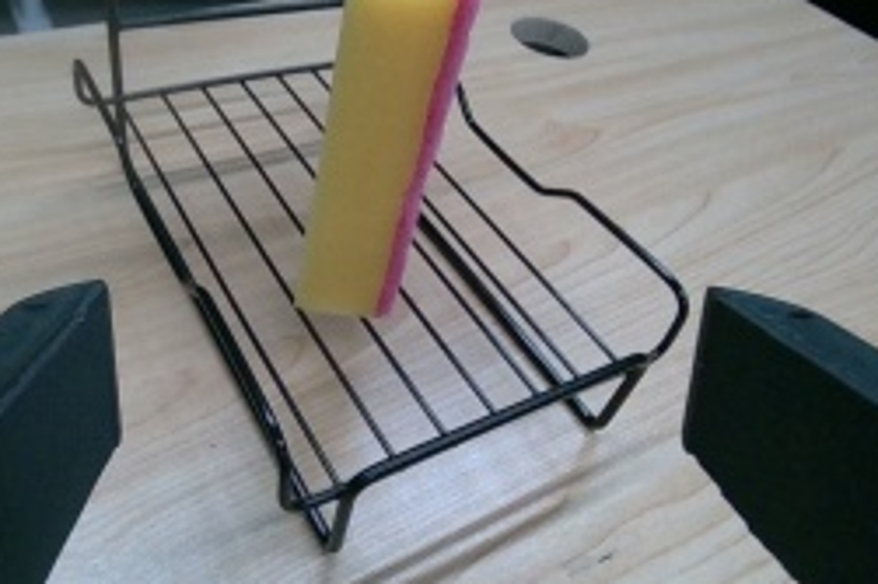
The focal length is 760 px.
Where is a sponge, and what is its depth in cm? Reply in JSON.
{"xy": [386, 110], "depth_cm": 18.4}
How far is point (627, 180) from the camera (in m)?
0.376
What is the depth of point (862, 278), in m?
0.348
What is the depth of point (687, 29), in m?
0.508
